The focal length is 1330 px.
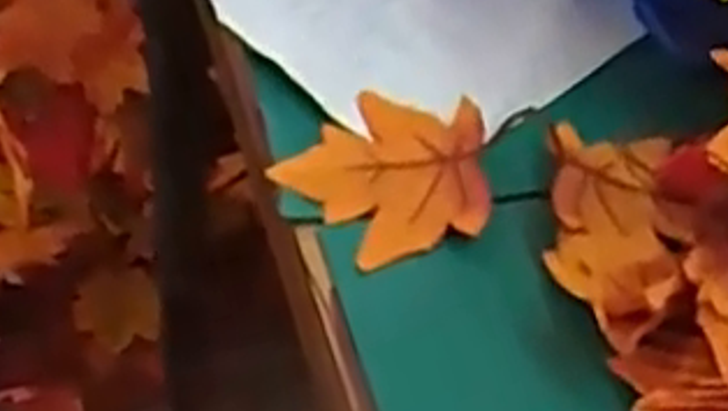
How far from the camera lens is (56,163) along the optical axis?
3.544 feet

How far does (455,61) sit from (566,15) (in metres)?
0.058

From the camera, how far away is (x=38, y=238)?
1.115 m

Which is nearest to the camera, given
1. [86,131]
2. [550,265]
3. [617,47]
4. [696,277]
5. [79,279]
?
[696,277]

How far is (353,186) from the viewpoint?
50.9 cm

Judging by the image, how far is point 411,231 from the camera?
497mm

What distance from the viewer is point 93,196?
1.089m

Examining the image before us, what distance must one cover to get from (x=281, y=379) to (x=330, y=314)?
0.839 meters

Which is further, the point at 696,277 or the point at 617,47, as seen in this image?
the point at 617,47

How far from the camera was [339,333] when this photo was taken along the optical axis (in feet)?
1.532

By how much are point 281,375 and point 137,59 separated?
1.412 feet

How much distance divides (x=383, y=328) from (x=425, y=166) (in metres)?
0.074

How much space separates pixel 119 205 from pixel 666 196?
0.679 meters

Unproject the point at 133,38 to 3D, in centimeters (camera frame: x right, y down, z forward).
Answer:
(-16.4, -11.8, 95.5)

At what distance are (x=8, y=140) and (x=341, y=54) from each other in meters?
0.510

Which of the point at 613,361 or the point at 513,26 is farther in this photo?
the point at 513,26

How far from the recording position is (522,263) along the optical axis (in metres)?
0.488

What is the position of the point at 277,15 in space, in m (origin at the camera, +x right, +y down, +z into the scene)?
(-0.038, -0.082, 0.587)

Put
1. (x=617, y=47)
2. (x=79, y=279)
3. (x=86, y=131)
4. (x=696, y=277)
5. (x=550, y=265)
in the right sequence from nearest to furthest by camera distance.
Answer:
(x=696, y=277), (x=550, y=265), (x=617, y=47), (x=86, y=131), (x=79, y=279)

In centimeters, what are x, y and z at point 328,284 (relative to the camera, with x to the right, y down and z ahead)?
(-1.3, 2.9, 48.3)

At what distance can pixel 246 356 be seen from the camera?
128.5 centimetres

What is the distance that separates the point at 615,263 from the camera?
474mm
